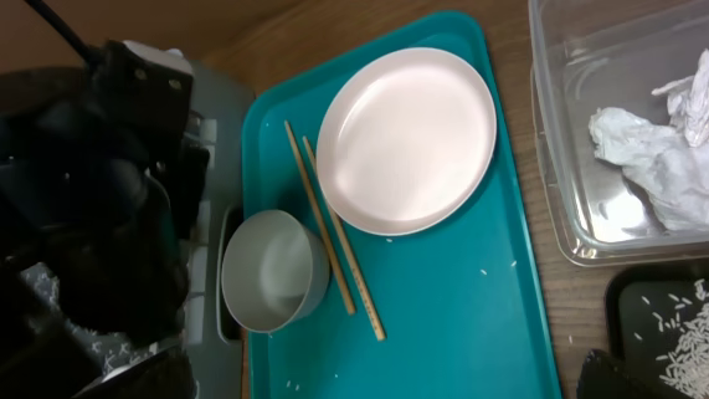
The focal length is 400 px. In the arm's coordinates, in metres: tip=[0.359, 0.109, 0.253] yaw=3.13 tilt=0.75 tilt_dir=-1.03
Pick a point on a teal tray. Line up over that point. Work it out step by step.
Teal tray: at (450, 385)
Spot straight below the gripper: (525, 322)
Error right in the image ≈ -0.063 m
Error up in the image ≈ -0.054 m
Image right, in the arm's axes = (cos(yaw), sin(yaw)) = (cos(3.13), sin(3.13)) = (-1.000, 0.012)
Image up, in the arm's axes = (-sin(yaw), cos(yaw)) = (-0.012, -1.000)
Move = error right * image right + error up * image up = -0.063 * (-1.000, 0.012) + (-0.054) * (-0.012, -1.000) = (0.064, 0.053) m
New position = tip + move = (0.359, 0.109) + (0.064, 0.053) = (0.423, 0.162) m
Length of the move = sqrt(0.064^2 + 0.053^2) = 0.083 m
Lined up already (within 0.02 m)? 0.083 >= 0.02, so no
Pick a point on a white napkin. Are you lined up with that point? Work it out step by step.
White napkin: at (694, 160)
Spot straight below the gripper: (525, 322)
Error right in the image ≈ 0.116 m
Error up in the image ≈ 0.107 m
Image right, in the arm's axes = (cos(yaw), sin(yaw)) = (cos(3.13), sin(3.13)) = (-1.000, 0.012)
Image up, in the arm's axes = (-sin(yaw), cos(yaw)) = (-0.012, -1.000)
Move = error right * image right + error up * image up = 0.116 * (-1.000, 0.012) + 0.107 * (-0.012, -1.000) = (-0.117, -0.106) m
New position = tip + move = (0.359, 0.109) + (-0.117, -0.106) = (0.242, 0.003) m
Length of the move = sqrt((-0.117)^2 + (-0.106)^2) = 0.158 m
Lined up (within 0.02 m)? 0.158 >= 0.02, so no
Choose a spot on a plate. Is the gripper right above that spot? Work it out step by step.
Plate: at (410, 123)
Spot straight below the gripper: (525, 322)
Error right in the image ≈ -0.099 m
Error up in the image ≈ 0.190 m
Image right, in the arm's axes = (cos(yaw), sin(yaw)) = (cos(3.13), sin(3.13)) = (-1.000, 0.012)
Image up, in the arm's axes = (-sin(yaw), cos(yaw)) = (-0.012, -1.000)
Move = error right * image right + error up * image up = -0.099 * (-1.000, 0.012) + 0.190 * (-0.012, -1.000) = (0.097, -0.191) m
New position = tip + move = (0.359, 0.109) + (0.097, -0.191) = (0.456, -0.082) m
Length of the move = sqrt(0.097^2 + (-0.191)^2) = 0.214 m
Lined up (within 0.02 m)? 0.214 >= 0.02, so no
